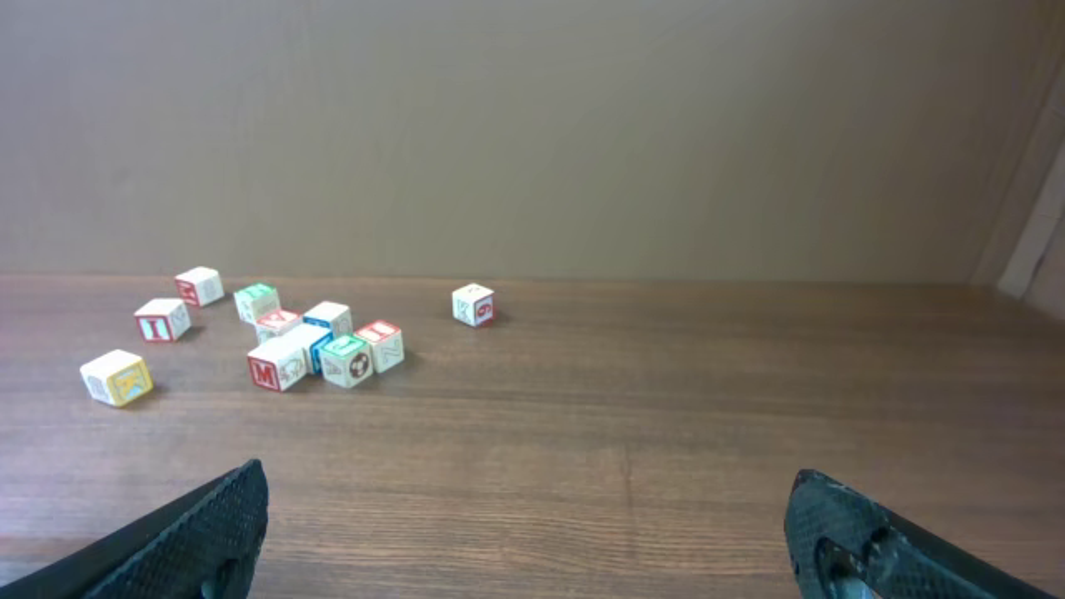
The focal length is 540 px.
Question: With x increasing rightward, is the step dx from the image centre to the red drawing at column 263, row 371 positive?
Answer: no

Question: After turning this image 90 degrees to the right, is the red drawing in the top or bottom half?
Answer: top

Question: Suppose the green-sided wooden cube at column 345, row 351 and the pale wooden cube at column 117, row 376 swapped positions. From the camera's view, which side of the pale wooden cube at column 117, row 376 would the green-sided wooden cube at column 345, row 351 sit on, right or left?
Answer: left

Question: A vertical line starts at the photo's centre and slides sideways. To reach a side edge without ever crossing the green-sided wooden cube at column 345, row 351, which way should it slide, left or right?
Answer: right

